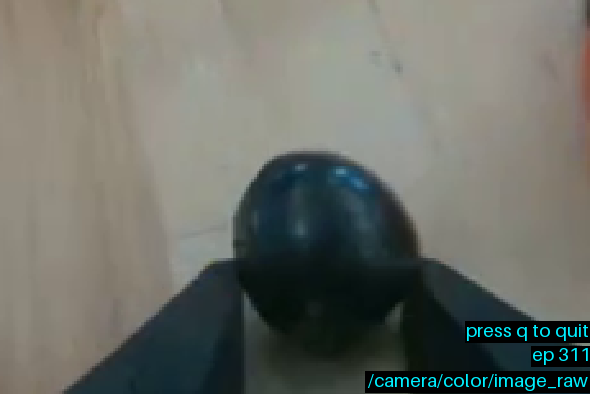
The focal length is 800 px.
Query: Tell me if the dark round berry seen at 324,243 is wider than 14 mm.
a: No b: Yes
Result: b
